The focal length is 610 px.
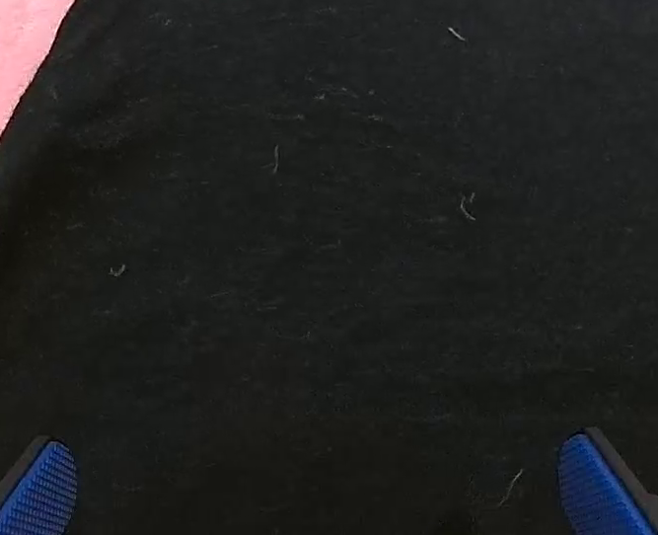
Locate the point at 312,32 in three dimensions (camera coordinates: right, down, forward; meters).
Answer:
(-0.005, -0.077, 0.191)

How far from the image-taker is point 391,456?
0.143m

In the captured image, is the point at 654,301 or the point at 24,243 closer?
the point at 24,243

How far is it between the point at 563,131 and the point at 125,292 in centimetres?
15.0

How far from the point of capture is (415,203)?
0.170 m

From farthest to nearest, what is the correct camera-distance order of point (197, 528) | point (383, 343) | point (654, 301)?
1. point (654, 301)
2. point (383, 343)
3. point (197, 528)

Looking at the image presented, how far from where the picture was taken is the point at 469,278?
0.539ft

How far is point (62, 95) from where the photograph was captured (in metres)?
0.158

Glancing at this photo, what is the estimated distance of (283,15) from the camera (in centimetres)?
19.1

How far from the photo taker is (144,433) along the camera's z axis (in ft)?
0.438

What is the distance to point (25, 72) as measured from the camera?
17.9 cm

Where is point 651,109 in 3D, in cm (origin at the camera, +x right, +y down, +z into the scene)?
(13.0, -6.4, 21.7)

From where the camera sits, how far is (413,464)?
0.143 m

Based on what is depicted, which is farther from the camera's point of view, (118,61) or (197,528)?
(118,61)

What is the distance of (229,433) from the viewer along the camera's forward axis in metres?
0.138

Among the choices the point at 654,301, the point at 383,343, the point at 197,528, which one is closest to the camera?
the point at 197,528

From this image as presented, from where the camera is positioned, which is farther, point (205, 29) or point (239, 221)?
point (205, 29)

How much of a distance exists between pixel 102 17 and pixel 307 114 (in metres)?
0.076

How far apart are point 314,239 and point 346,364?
3.4 centimetres

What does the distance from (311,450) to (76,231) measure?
0.262 ft

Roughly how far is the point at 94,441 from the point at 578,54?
0.217 metres

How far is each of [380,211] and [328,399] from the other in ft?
0.176

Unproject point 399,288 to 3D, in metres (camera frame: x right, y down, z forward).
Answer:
(0.018, 0.005, 0.159)
